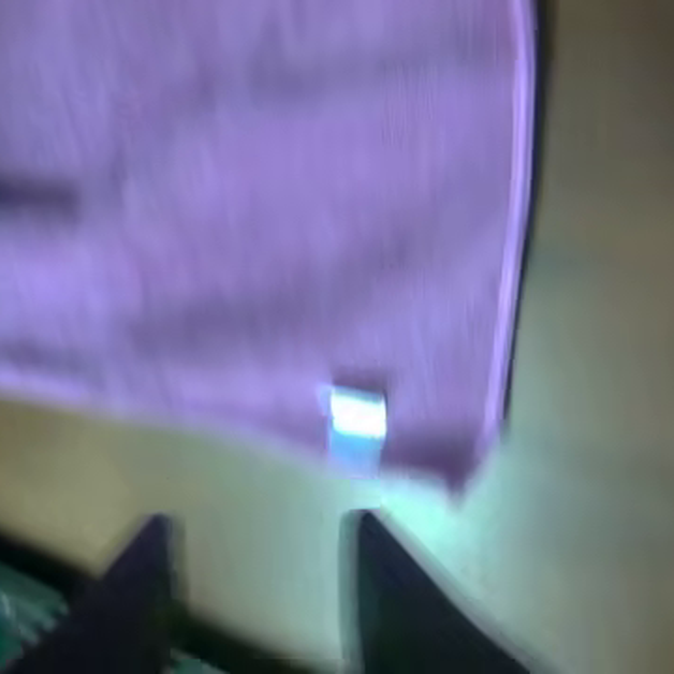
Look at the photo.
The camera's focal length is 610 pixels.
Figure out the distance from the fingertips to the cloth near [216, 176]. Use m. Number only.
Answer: 0.156
